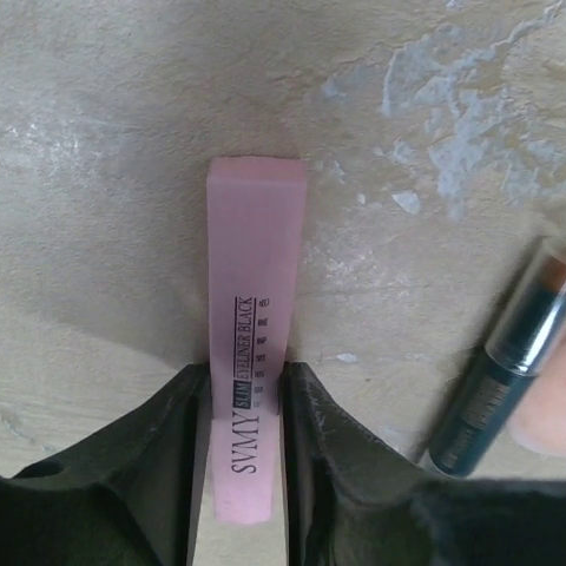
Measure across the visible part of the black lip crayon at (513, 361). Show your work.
Physical span: about 1.7 cm
Edges: (485, 343), (536, 375)
Apparent span = sqrt((536 - 485)^2 + (375 - 343)^2) = 60 px
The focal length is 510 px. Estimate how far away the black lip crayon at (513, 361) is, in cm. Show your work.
Depth = focal length * physical span / apparent span = 510 * 1.7 / 60 = 14.4 cm
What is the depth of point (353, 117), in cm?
11.1
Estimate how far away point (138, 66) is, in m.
0.101
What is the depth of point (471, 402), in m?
0.159
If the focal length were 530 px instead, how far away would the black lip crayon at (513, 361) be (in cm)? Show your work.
Depth = focal length * physical span / apparent span = 530 * 1.7 / 60 = 15.0 cm
